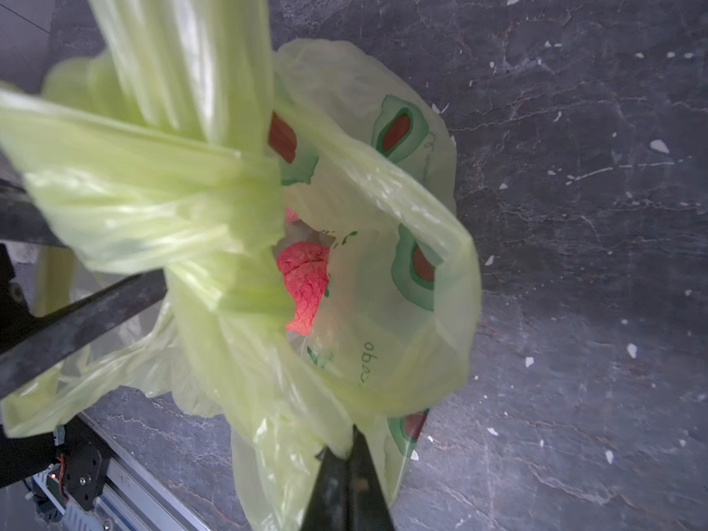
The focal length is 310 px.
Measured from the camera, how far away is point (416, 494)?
0.211 metres

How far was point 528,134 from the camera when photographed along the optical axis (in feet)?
0.645

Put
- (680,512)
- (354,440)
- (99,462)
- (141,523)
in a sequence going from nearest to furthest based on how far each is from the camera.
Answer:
1. (354,440)
2. (680,512)
3. (141,523)
4. (99,462)

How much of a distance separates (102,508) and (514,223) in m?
0.500

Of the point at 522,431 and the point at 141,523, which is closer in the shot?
the point at 522,431

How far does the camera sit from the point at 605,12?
184 millimetres

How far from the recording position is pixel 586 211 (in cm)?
18.2

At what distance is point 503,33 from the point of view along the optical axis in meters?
0.205

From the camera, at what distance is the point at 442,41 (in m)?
0.220

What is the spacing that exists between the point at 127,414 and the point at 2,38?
1.872 ft

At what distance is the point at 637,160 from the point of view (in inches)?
6.86

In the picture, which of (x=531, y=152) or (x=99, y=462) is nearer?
(x=531, y=152)

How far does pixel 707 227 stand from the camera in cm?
16.2

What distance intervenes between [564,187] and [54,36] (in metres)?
0.661

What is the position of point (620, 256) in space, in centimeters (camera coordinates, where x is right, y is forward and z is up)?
(15.0, 17.5, 0.5)

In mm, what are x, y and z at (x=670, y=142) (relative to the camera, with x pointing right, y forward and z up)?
(171, 169, 62)

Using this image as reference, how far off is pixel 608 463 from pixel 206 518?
325 mm

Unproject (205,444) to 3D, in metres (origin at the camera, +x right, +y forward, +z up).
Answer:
(-0.142, 0.290, -0.159)

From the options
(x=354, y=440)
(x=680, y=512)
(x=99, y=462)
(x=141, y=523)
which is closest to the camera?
(x=354, y=440)

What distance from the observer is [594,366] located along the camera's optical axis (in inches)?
6.96

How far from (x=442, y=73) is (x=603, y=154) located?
11.2 centimetres

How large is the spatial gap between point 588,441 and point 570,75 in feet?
0.660

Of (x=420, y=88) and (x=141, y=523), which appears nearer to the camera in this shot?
(x=420, y=88)
